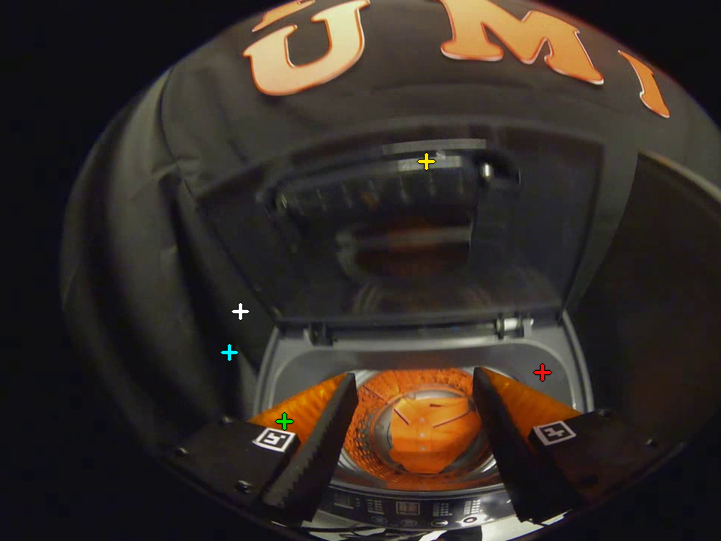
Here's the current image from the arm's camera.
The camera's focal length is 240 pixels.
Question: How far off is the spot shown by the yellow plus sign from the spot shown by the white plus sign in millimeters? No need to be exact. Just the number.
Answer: 747

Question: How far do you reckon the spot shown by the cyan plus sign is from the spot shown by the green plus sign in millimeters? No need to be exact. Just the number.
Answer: 709

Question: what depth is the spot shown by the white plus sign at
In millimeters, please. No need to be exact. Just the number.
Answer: 713

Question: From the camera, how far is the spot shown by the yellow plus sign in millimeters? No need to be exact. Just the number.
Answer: 170

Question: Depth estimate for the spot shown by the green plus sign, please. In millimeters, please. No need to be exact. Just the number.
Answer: 92

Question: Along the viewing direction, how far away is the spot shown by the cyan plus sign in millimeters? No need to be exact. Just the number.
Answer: 645

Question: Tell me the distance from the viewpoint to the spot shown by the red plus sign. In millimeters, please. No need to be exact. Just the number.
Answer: 200

